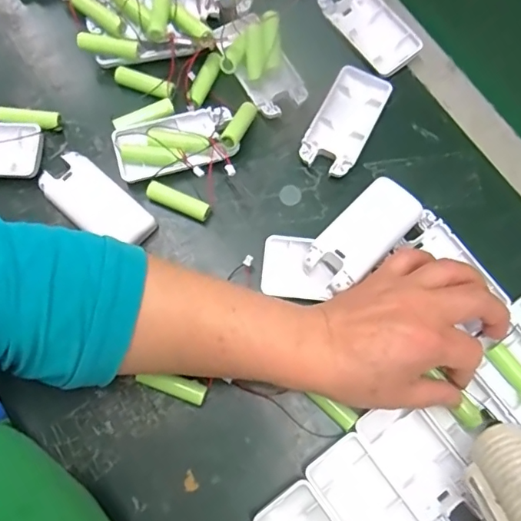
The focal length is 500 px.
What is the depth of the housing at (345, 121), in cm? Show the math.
Edge pixels: (360, 69), (309, 166)
Real size ≈ 8.8 cm
Size in pixels = √((360 - 309)² + (166 - 69)²) = 110 px
Distance from the camera = focal length × real size / size in pixels = 500 × 8.8 / 110 = 40.0 cm
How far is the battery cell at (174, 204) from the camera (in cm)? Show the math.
Edge pixels: (147, 187), (209, 215)
Real size ≈ 5.2 cm
Size in pixels = √((209 - 147)² + (215 - 187)²) = 68 px
Distance from the camera = focal length × real size / size in pixels = 500 × 5.2 / 68 = 38.2 cm
